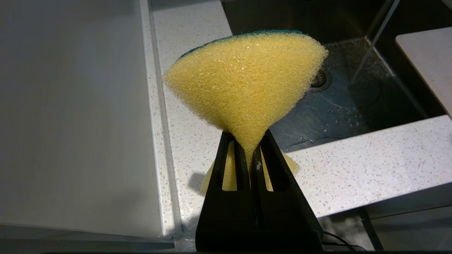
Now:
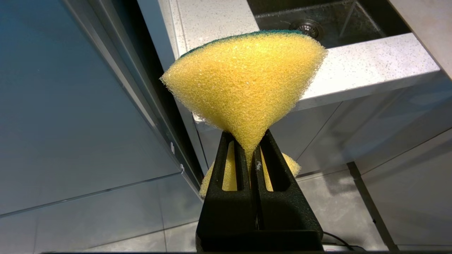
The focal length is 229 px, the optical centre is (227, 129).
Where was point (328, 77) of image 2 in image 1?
[346, 183]
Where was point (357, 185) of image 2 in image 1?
[365, 227]
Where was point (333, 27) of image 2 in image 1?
[343, 70]
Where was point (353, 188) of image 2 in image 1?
[361, 230]
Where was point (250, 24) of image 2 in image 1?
hidden
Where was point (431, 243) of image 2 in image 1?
out of view
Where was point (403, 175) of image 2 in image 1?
[421, 235]
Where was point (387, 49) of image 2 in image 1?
[418, 139]
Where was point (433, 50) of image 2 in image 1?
out of view
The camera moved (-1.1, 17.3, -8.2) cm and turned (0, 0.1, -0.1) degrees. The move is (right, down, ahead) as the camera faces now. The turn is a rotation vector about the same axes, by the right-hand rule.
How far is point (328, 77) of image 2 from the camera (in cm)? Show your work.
In image 1: (346, 183)
Lens distortion: small
Without the rotation = (346, 183) rotated by (0, -0.1, 0.1) degrees = (345, 183)
Parallax in y = 183 − 77 = 106 px
Pixels from centre = 183 − 129 = 54 px
Depth = (focal length × move down − pixels from centre × move ahead) / parallax = (229 × 17.3 − 54 × (-8.2)) / 106 = (3961.7 − (-442.8)) / 106 = 4404.5 / 106 = 41.6 cm
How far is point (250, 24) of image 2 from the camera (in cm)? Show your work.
In image 1: hidden, so can't triangulate
Estimated depth ≈ 43.0 cm
